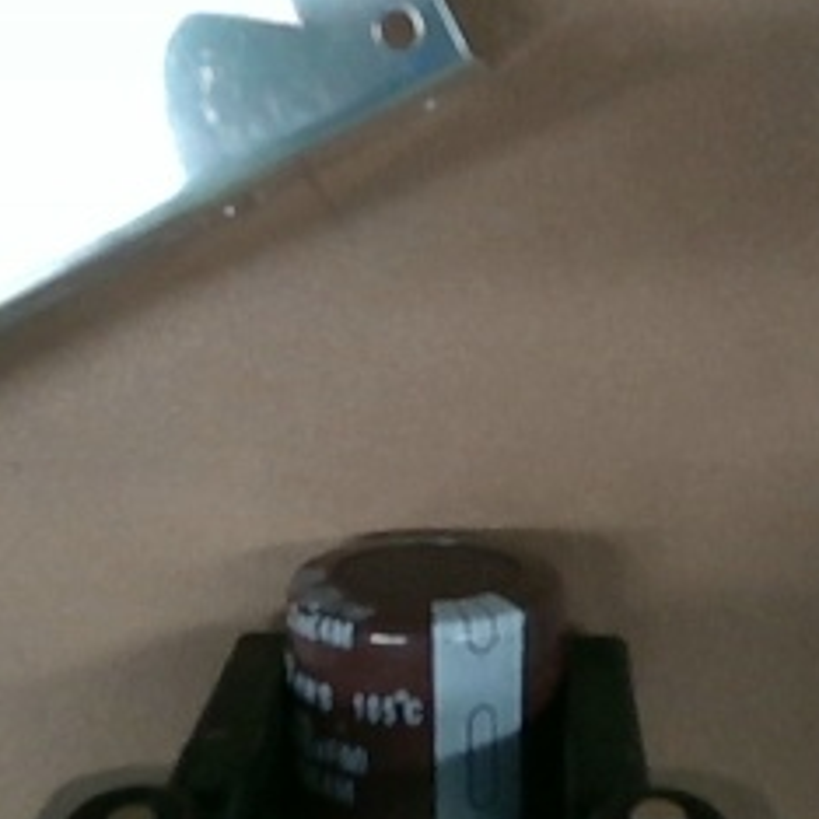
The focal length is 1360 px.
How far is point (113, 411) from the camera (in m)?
0.16
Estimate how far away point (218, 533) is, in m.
0.16
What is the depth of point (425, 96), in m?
0.12
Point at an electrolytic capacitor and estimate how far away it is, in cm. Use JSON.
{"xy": [411, 775], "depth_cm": 13.8}
